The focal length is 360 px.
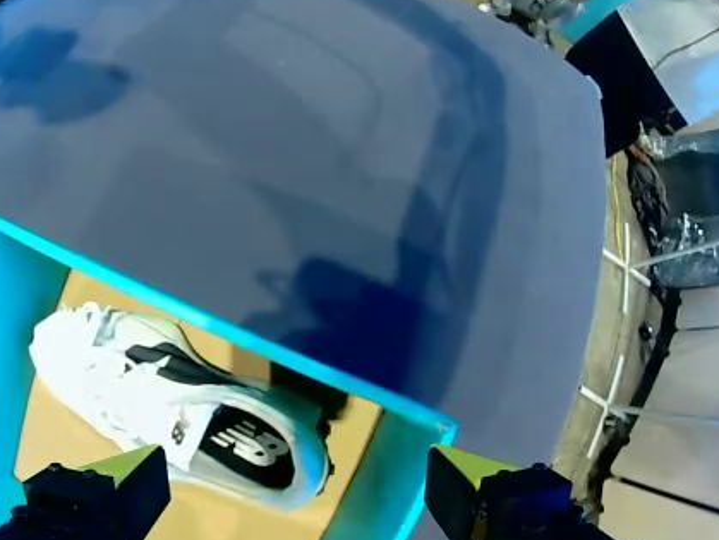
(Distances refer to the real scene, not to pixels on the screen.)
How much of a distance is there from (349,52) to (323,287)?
0.32m

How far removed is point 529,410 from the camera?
0.36 meters

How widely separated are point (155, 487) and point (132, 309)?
27.8 centimetres

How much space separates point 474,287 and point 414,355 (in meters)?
0.10

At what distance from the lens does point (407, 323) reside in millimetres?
356

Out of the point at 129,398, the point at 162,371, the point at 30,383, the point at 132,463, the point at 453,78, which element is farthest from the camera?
the point at 453,78

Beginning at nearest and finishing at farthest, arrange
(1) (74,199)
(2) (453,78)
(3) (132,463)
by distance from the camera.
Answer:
(3) (132,463) < (1) (74,199) < (2) (453,78)

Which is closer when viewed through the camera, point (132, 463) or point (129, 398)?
point (132, 463)

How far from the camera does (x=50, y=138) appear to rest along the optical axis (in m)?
0.33

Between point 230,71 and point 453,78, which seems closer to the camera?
point 230,71

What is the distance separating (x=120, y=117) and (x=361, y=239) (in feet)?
1.08

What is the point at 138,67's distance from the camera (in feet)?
1.21

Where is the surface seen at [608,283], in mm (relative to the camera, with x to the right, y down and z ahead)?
(1132, 21, 1359)

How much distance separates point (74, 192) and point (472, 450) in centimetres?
53.3

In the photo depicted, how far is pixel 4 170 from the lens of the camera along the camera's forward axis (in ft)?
0.99

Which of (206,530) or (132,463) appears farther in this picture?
(206,530)

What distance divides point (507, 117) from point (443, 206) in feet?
0.64

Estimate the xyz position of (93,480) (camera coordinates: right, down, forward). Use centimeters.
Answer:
(-5.7, 4.6, 5.3)

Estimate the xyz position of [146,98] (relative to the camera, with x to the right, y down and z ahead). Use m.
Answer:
(-0.250, -0.224, 0.359)

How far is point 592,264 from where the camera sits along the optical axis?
0.43 meters

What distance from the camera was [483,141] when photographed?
0.43 meters

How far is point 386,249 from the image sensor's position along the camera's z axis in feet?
1.21

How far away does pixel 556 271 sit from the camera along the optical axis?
1.338ft
